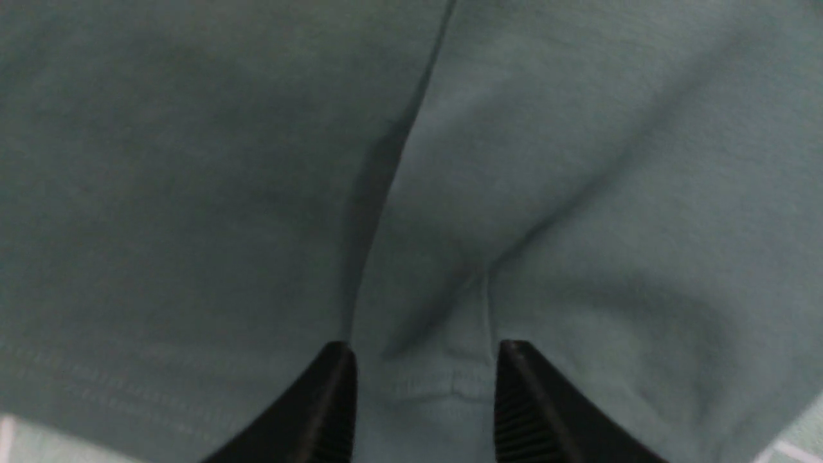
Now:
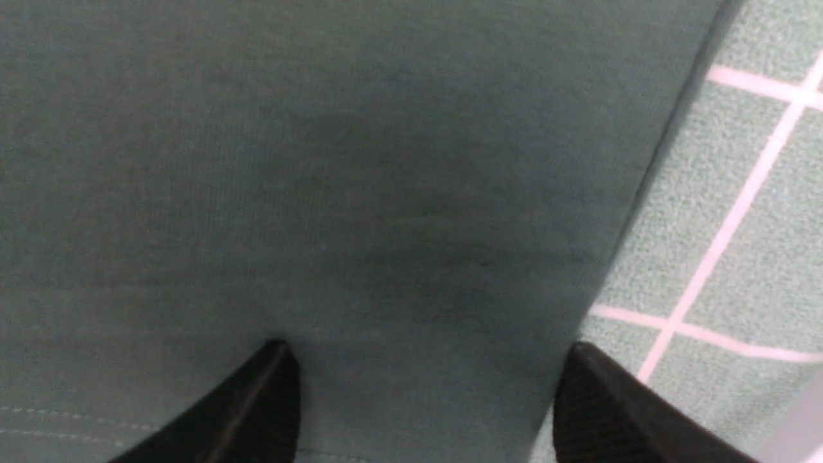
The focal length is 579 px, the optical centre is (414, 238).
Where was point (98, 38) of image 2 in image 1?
[469, 199]
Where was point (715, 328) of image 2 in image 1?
[804, 442]
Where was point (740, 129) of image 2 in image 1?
out of view
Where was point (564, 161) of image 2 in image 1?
[731, 313]
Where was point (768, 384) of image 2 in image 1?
out of view
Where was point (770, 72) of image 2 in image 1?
out of view
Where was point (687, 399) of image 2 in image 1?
out of view
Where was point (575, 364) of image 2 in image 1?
on the gripper
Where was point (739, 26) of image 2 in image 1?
out of view
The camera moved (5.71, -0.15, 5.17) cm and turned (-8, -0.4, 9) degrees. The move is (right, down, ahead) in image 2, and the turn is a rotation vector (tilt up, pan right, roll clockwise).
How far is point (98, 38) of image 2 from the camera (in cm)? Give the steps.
Match in image 1: (469, 199)
Lens distortion: small
Corrected for the turn = (469, 199) rotated by (8, 0.4, -9) degrees = (461, 108)
Parallax in x = 461 - 98 = 363 px
Pixels from centre = 461 - 414 = 47 px
Depth = (focal length × move right - pixels from centre × move ahead) / parallax = (579 × 5.71 - 47 × 5.17) / 363 = (3306.09 - 242.99) / 363 = 3063.1 / 363 = 8.4 cm
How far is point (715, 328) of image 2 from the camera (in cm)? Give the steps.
Match in image 1: (804, 442)
Lens distortion: small
Corrected for the turn = (804, 442) rotated by (8, 0.4, -9) degrees = (818, 295)
Parallax in x = 818 - 715 = 103 px
Pixels from centre = 818 - 414 = 404 px
Depth = (focal length × move right - pixels from centre × move ahead) / parallax = (579 × 5.71 - 404 × 5.17) / 103 = (3306.09 - 2088.68) / 103 = 1217.41 / 103 = 11.8 cm
